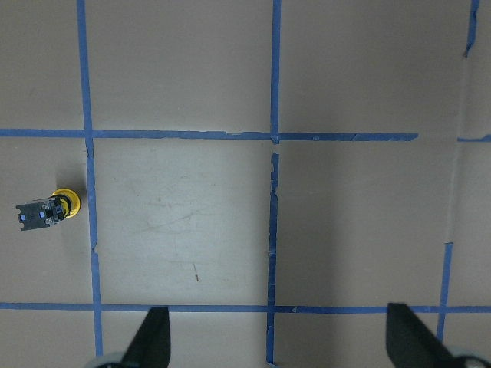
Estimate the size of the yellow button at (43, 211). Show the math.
True size ≈ 8.1 cm
Opposite edges: (19, 222), (79, 197)
Apparent size = √((79 - 19)² + (222 - 197)²) = 65 px
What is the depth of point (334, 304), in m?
0.496
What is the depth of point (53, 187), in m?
0.468
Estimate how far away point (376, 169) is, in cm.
46.7
